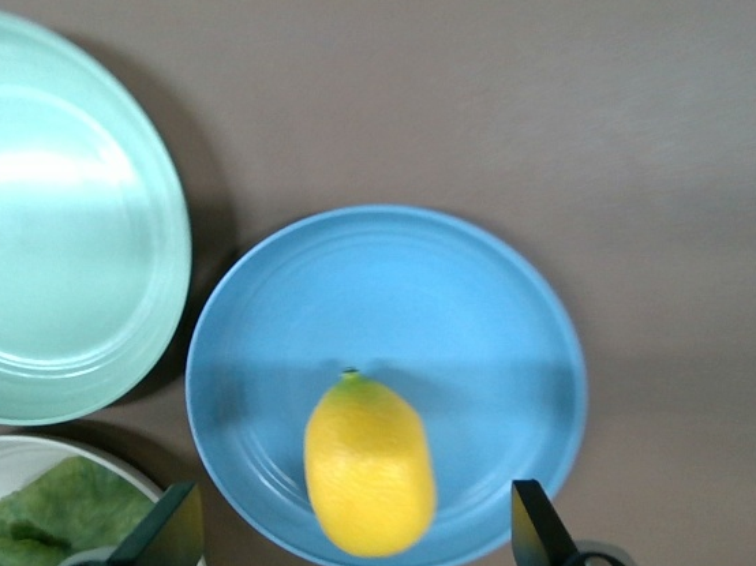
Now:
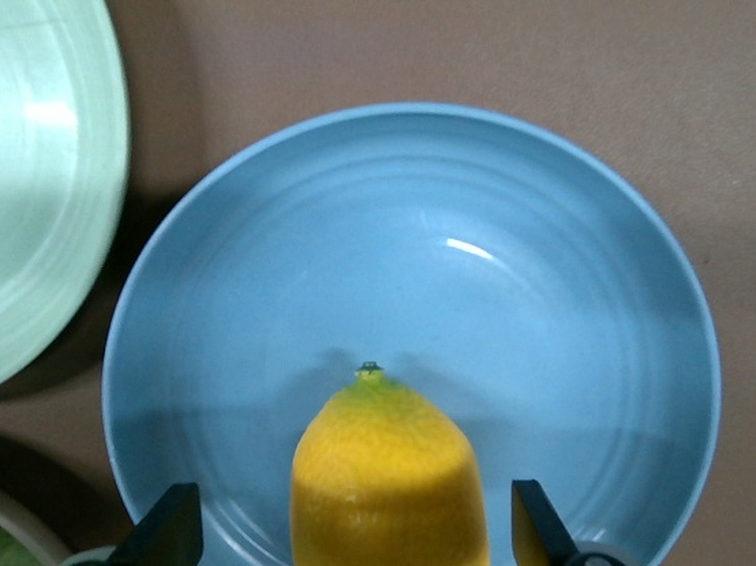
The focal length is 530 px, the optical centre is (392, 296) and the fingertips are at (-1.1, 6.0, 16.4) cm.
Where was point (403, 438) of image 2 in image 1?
[369, 414]
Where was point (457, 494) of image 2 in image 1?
[405, 446]
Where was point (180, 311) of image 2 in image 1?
[229, 342]
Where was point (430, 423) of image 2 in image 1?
[388, 403]
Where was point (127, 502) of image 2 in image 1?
[206, 463]
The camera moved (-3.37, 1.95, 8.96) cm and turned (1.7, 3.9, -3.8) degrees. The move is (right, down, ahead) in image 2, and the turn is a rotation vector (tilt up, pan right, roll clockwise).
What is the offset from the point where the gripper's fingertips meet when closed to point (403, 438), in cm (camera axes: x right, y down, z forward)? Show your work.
Same point in image 1: (369, 414)
Lens distortion: small
With the camera's turn undone = (369, 414) rotated by (-1.7, -3.9, 3.8) degrees = (324, 428)
Disparity in x = 324 - 403 = -79 px
Pixels from centre = 324 - 392 = -68 px
Depth = (focal length · move right - pixels from centre · move ahead) / disparity = (530 · (-3.37) - (-68) · 8.96) / (-79) = (-1786.1 - (-609.28)) / (-79) = -1176.82 / (-79) = 14.9 cm
Right of the camera = (x - centre x) · depth / focal length = (403 - 392) · 14.9 / 530 = 0.3 cm
Down from the camera = (y - centre y) · depth / focal length = (438 - 296) · 14.9 / 530 = 4.0 cm
Offset = (right, down, depth) - fingertips = (0.3, 4.0, 14.9) - (-1.1, 6.0, 16.4) = (1.4, -2.0, -1.5) cm
Between the fingers? no
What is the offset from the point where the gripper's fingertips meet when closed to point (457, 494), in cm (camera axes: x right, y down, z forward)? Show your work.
Same point in image 1: (405, 446)
Lens distortion: small
With the camera's turn undone = (405, 446) rotated by (-1.7, -3.9, 3.8) degrees = (358, 463)
Disparity in x = 358 - 457 = -99 px
Pixels from centre = 358 - 392 = -34 px
Depth = (focal length · move right - pixels from centre · move ahead) / disparity = (530 · (-3.37) - (-34) · 8.96) / (-99) = (-1786.1 - (-304.64)) / (-99) = -1481.46 / (-99) = 15.0 cm
Right of the camera = (x - centre x) · depth / focal length = (457 - 392) · 15.0 / 530 = 1.8 cm
Down from the camera = (y - centre y) · depth / focal length = (494 - 296) · 15.0 / 530 = 5.6 cm
Offset = (right, down, depth) - fingertips = (1.8, 5.6, 15.0) - (-1.1, 6.0, 16.4) = (2.9, -0.4, -1.4) cm
Between the fingers? maybe
